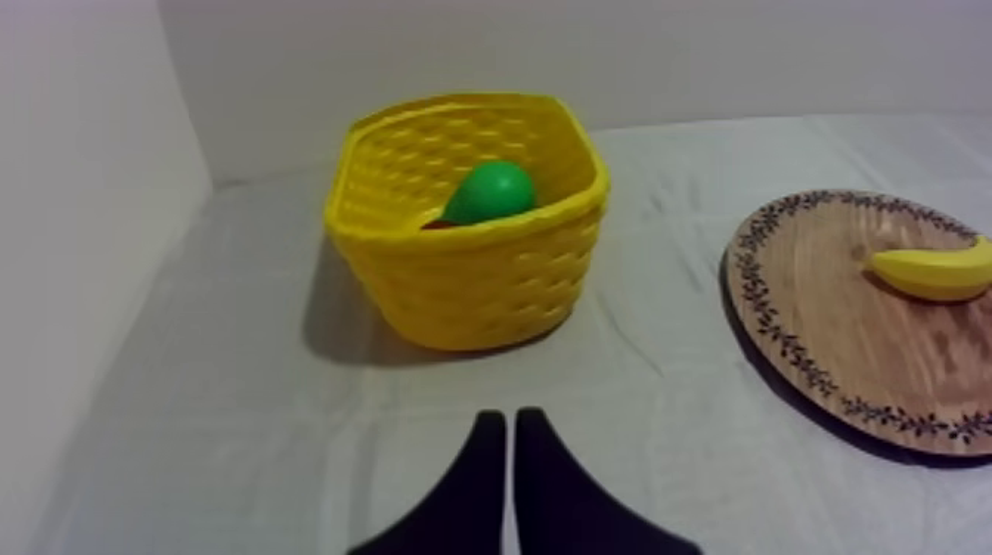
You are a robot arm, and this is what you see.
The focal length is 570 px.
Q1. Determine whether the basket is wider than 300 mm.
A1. No

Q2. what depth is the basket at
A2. 326 mm or so.

